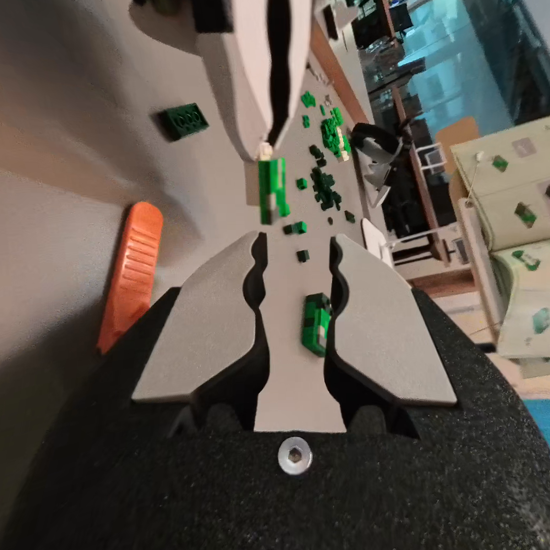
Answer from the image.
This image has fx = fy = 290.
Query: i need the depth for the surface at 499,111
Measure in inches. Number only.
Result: 138.4
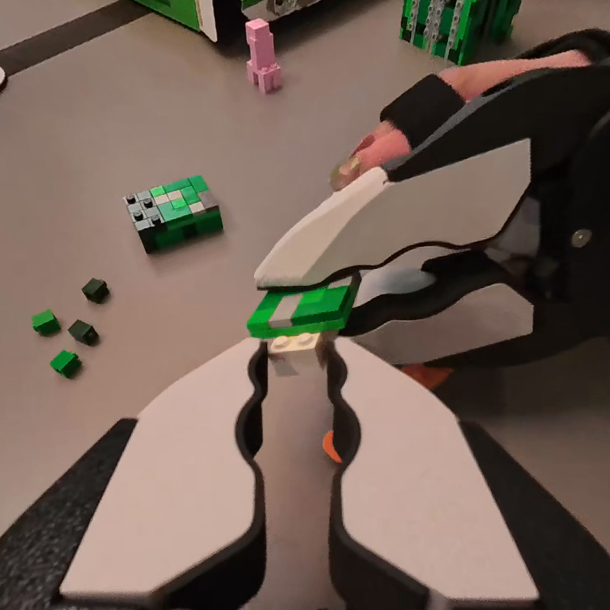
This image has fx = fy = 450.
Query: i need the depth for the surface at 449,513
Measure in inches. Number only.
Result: 2.8
